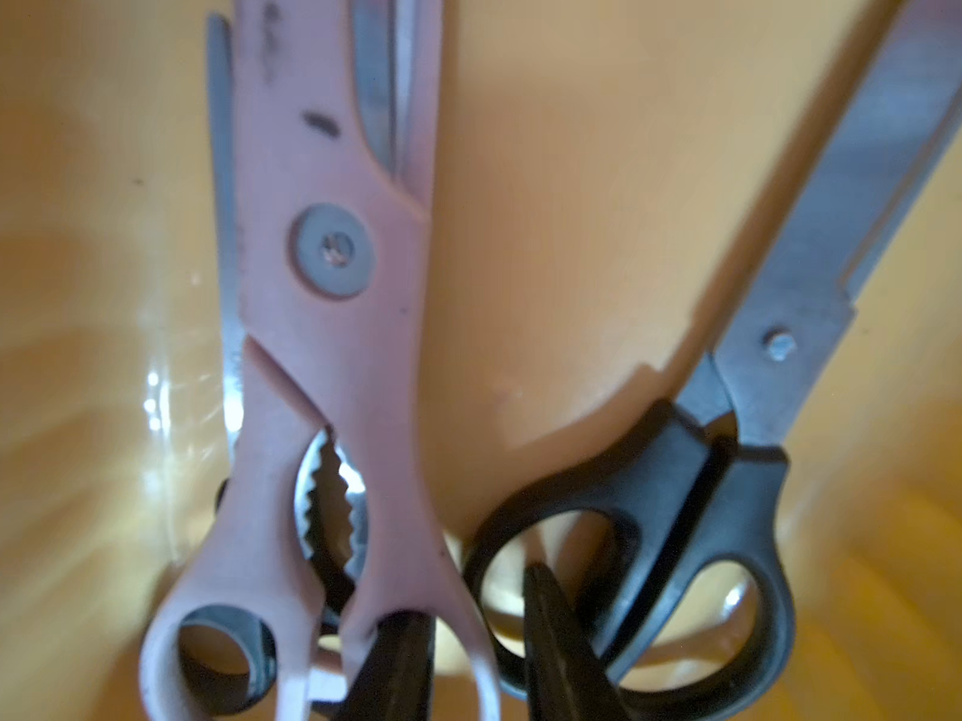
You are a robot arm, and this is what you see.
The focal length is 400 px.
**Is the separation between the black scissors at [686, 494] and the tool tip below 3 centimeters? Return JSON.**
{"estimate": false}

